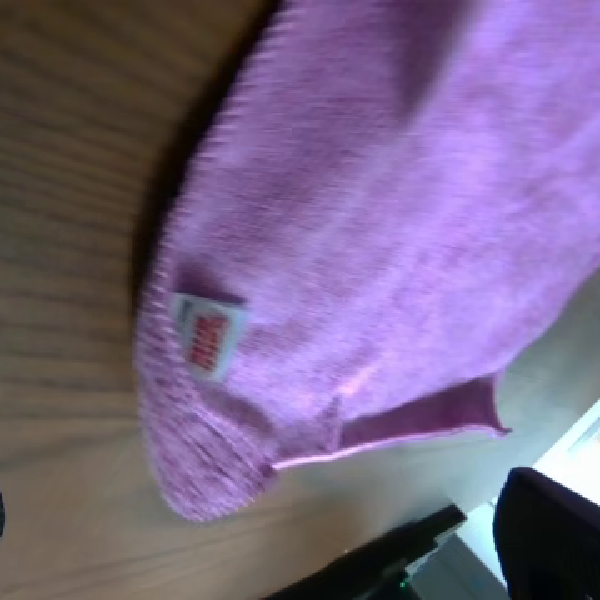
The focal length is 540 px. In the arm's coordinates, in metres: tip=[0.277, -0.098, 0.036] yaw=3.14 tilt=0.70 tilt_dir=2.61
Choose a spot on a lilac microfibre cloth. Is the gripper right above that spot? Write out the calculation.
Lilac microfibre cloth: pixel (455, 142)
Spot straight below the gripper: (132, 350)
Gap right in the picture ≈ 0.109 m
Gap up in the picture ≈ 0.014 m
Picture right, in the arm's axes = (cos(yaw), sin(yaw)) = (cos(3.14), sin(3.14)) = (-1.000, 0.002)
Picture up, in the arm's axes = (-sin(yaw), cos(yaw)) = (-0.002, -1.000)
Move = gap right × picture right + gap up × picture up = 0.109 × (-1.000, 0.002) + 0.014 × (-0.002, -1.000) = (-0.109, -0.014) m
New position = tip + move = (0.277, -0.098) + (-0.109, -0.014) = (0.168, -0.112) m
Length of the move = √((-0.109)² + (-0.014)²) = 0.110 m
Lined up (within 0.02 m)? 0.110 ≥ 0.02, so no
